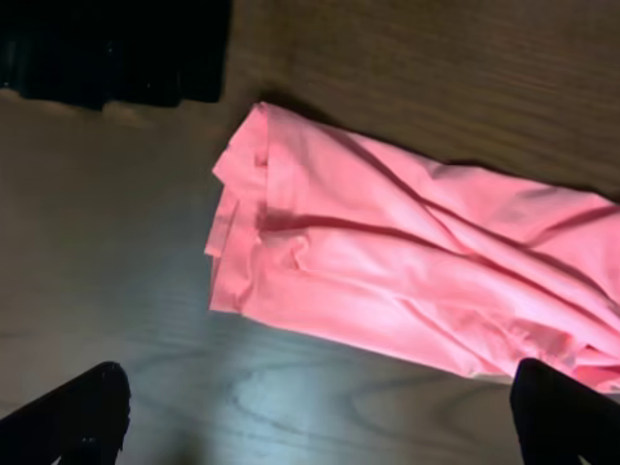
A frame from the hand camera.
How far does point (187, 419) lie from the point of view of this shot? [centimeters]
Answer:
roughly 37.3 centimeters
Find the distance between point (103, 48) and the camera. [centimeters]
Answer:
roughly 28.3 centimeters
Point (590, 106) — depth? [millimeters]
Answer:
roughly 362 millimeters
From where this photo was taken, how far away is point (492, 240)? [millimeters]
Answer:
roughly 348 millimeters
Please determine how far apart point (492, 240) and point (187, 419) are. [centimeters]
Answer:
roughly 30.7 centimeters
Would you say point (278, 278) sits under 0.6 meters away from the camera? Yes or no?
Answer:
yes
